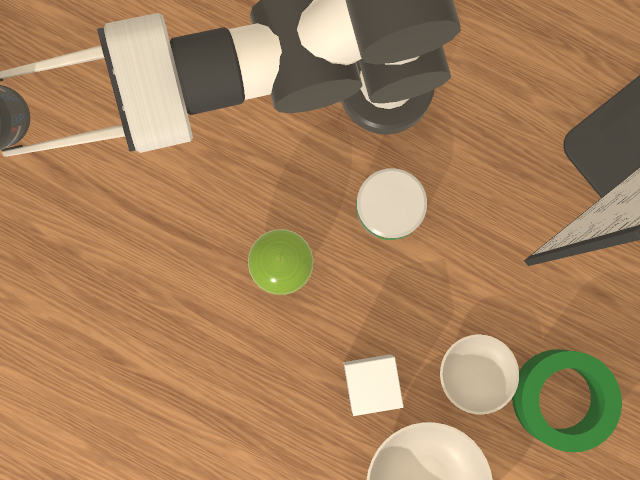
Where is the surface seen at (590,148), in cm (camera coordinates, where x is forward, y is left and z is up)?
(97.3, -33.6, 11.4)

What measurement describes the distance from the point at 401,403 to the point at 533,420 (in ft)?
0.508

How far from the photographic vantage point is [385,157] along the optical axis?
0.982 meters

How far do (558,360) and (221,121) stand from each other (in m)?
0.500

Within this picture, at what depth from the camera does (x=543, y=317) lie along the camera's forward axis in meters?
0.963

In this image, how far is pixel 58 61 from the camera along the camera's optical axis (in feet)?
2.349

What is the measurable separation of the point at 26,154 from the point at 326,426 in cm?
50.4

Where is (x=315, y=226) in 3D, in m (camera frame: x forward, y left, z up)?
(0.974, 0.006, 0.017)

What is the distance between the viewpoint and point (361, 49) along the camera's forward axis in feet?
2.189

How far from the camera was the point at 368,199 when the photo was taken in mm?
942

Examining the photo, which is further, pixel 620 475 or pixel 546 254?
pixel 620 475

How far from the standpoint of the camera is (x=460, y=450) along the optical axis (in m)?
0.932

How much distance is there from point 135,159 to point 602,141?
583 millimetres

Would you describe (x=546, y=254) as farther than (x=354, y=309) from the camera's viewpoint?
No

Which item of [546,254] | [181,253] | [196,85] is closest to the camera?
[196,85]

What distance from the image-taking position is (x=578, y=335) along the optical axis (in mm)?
961

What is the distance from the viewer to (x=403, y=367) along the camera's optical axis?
3.141ft
